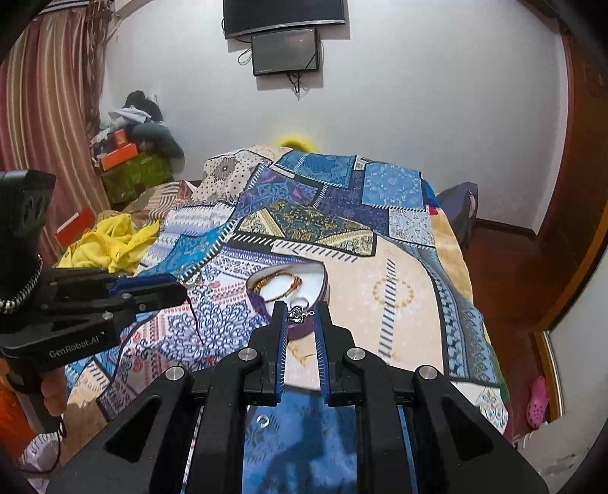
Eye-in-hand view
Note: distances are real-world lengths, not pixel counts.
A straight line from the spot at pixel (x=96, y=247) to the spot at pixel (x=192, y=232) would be 32.4cm long.
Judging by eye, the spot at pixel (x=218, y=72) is 115.9cm from the camera.
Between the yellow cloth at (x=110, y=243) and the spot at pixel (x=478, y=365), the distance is 84.5cm.
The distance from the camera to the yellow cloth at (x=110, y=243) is 54.1cm.
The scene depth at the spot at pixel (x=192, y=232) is 58.1cm.
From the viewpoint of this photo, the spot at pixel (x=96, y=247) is 50.9cm away.
